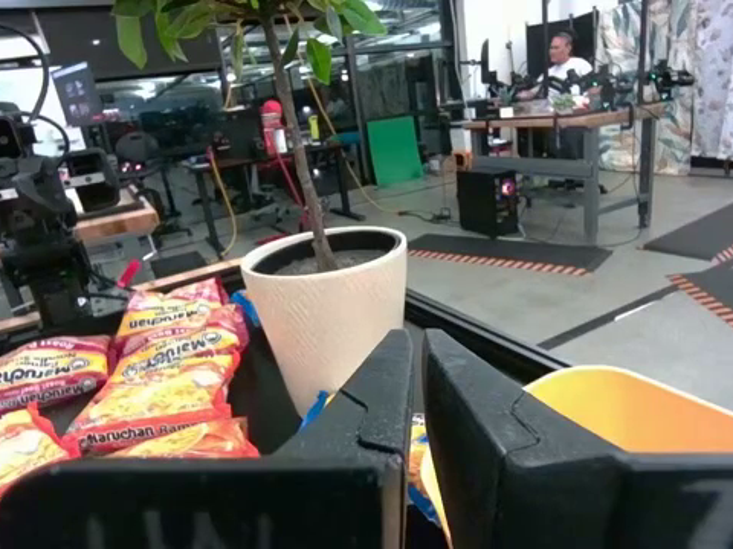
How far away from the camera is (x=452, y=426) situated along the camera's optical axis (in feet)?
0.260

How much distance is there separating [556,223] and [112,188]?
3.952 metres

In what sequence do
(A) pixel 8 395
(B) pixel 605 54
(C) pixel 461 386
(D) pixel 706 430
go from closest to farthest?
(C) pixel 461 386
(D) pixel 706 430
(A) pixel 8 395
(B) pixel 605 54

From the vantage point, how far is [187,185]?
4814 mm

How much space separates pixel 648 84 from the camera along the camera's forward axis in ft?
11.487

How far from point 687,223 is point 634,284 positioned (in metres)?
1.303

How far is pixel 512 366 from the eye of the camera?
0.455 meters

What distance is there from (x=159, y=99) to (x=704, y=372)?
454.8 cm

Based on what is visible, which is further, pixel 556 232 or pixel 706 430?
pixel 556 232

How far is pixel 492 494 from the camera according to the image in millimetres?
62

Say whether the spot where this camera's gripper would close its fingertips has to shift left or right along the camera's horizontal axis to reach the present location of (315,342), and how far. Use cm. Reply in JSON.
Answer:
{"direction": "left", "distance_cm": 5.0}

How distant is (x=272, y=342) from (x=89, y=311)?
1.394 feet

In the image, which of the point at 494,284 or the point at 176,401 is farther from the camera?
the point at 494,284

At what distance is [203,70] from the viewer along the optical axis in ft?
15.094

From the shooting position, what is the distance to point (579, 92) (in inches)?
137.13

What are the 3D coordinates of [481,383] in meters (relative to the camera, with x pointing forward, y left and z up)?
(0.079, -0.018, -0.017)

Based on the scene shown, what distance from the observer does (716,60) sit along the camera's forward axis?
13.716ft

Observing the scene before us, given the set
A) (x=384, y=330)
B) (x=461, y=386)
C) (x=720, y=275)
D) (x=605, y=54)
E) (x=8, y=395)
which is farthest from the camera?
(x=605, y=54)

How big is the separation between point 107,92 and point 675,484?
5.302m

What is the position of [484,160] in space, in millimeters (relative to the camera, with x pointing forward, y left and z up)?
(4159, -988, 948)

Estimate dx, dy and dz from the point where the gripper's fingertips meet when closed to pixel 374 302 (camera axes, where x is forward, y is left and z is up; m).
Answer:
(0.250, 0.007, -0.002)

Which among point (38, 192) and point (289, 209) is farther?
point (289, 209)

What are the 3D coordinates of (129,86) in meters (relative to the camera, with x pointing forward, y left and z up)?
(4.527, 2.134, 1.698)

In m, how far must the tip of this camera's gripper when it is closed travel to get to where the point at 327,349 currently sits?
0.263

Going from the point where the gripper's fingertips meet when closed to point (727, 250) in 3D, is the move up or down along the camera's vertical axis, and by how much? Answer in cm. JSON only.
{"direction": "up", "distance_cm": 16.3}

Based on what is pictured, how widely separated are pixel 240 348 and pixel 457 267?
2.986 meters

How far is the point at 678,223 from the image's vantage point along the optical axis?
3635 mm
